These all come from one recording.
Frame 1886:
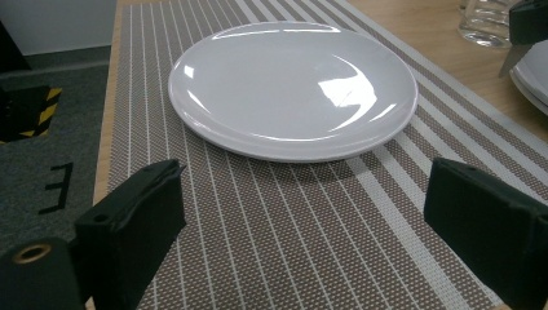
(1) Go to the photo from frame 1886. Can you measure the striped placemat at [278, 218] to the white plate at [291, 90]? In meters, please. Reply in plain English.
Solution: My estimate is 0.122 m.
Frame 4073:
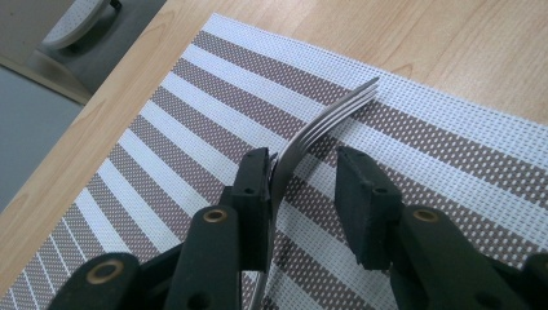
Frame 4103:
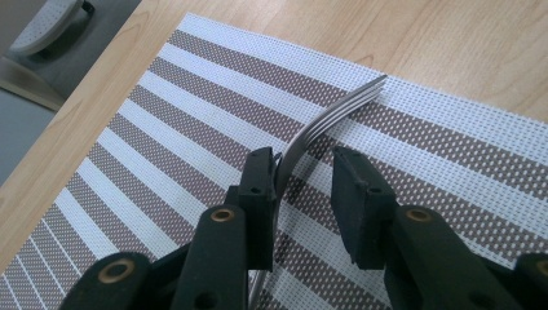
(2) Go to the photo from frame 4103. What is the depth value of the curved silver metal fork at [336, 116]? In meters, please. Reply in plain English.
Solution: I'd say 0.122 m.
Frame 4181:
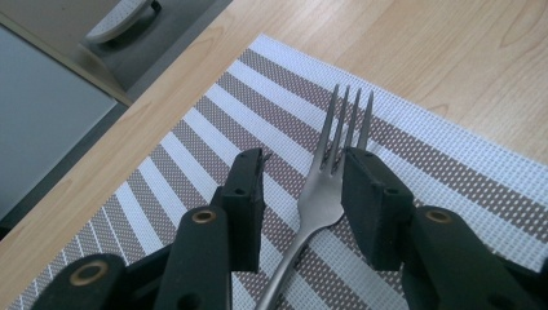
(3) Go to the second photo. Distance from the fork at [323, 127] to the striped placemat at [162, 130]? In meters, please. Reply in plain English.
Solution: Looks like 0.103 m.
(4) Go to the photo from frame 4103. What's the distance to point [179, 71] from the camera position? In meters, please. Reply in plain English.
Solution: That's 0.173 m.
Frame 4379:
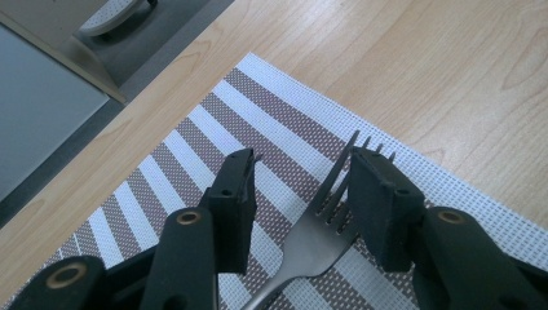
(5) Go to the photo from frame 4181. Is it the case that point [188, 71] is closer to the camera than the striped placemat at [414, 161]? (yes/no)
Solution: No.
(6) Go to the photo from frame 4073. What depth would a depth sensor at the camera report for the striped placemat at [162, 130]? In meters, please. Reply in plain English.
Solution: 0.165 m or so.
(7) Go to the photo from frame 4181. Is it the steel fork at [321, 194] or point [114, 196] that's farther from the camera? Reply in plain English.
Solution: Point [114, 196] is further away.
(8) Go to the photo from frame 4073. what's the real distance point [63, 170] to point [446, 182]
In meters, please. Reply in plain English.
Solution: Looks like 0.224 m.
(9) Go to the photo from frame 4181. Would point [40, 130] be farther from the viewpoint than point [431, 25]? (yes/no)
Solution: Yes.
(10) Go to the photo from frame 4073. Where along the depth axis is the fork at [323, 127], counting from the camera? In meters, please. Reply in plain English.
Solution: The depth is 0.107 m.
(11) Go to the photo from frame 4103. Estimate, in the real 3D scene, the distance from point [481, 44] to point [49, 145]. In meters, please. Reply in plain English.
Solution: Estimated: 0.259 m.
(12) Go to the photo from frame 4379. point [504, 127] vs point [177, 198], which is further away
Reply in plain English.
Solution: Point [177, 198] is farther.
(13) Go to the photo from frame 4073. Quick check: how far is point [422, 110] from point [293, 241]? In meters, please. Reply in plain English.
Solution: The distance is about 0.073 m.
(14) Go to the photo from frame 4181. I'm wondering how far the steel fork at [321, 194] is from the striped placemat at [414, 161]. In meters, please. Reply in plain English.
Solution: Roughly 0.043 m in a straight line.
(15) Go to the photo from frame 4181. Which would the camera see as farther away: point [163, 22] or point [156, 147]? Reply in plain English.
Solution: Point [163, 22] is the farther one.
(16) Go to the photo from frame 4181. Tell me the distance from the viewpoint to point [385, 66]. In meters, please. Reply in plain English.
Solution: That's 0.147 m.
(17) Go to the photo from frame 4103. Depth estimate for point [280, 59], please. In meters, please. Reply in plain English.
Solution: Depth: 0.147 m.
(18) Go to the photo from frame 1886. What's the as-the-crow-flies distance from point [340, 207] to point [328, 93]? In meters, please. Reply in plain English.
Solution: Roughly 0.109 m in a straight line.
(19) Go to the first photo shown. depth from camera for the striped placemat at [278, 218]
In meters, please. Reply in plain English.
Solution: Depth: 0.161 m.
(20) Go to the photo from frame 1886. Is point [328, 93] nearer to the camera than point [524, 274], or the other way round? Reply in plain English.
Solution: That would be point [524, 274].
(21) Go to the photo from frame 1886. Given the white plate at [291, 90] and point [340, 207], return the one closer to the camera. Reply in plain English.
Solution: Should be point [340, 207].
